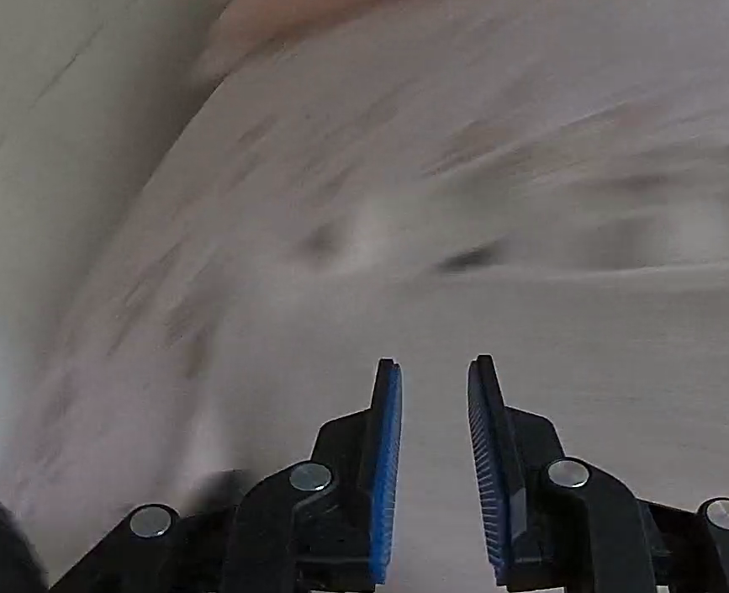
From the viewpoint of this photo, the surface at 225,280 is 40.9 cm away.
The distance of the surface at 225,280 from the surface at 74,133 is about 99.4 cm.
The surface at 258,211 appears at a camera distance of 44.3 cm.
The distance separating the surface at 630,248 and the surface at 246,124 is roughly 49.1 cm.
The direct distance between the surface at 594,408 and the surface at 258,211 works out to 33.4 cm.
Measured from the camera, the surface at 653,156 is 23.1 cm away.
